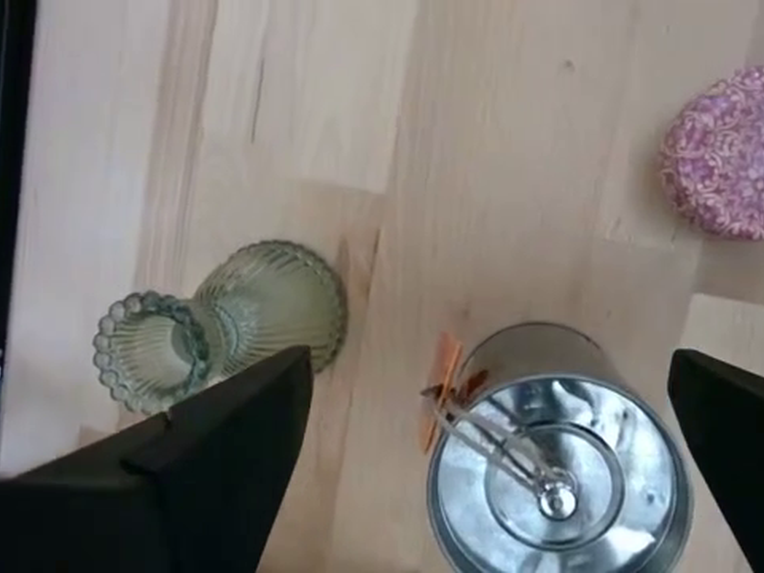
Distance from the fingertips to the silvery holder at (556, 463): 6 centimeters.
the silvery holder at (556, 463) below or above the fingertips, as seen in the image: Below.
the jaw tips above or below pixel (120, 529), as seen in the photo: Above.
